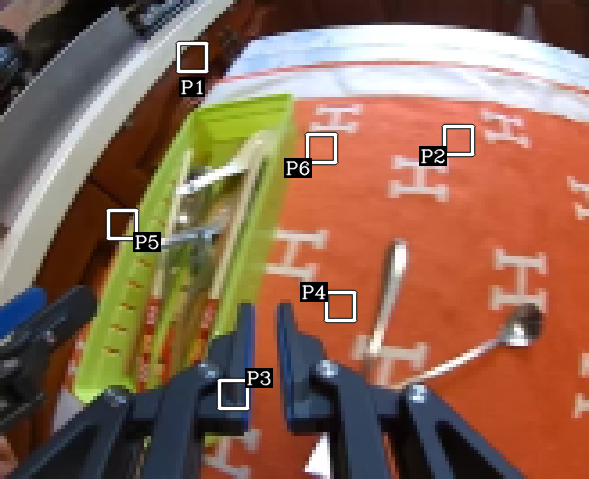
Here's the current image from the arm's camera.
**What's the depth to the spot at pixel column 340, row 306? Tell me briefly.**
Estimated at 19.6 centimeters.

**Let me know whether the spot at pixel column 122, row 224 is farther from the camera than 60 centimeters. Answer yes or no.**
no

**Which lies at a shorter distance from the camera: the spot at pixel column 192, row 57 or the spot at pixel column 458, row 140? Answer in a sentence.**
The spot at pixel column 458, row 140 is the nearer one.

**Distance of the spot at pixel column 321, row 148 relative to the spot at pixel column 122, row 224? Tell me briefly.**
Just about 28.1 centimeters.

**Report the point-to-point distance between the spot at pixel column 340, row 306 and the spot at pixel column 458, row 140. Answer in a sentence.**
They're about 17.9 centimeters apart.

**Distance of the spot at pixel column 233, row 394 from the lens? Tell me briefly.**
7.3 centimeters from the camera.

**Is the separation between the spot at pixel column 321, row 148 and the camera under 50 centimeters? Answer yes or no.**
yes

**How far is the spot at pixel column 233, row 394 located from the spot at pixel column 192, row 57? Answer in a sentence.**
I'd say 51.7 centimeters.

